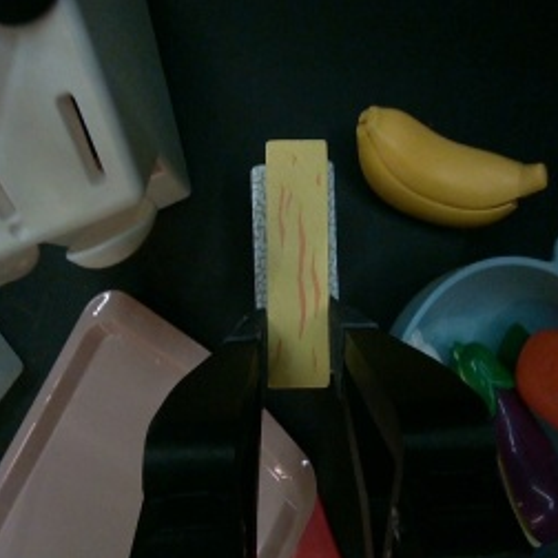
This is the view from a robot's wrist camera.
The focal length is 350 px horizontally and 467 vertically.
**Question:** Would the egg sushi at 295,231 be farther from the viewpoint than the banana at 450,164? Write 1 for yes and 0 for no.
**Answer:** 0

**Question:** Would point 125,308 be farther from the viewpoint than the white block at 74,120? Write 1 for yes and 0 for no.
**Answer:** 1

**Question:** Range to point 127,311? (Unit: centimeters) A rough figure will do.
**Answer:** 18 cm.

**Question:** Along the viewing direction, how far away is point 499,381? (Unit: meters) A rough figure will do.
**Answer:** 0.17 m.

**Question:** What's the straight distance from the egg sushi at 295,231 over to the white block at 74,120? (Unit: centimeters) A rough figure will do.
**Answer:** 7 cm.

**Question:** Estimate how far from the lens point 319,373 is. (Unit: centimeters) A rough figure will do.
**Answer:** 13 cm.

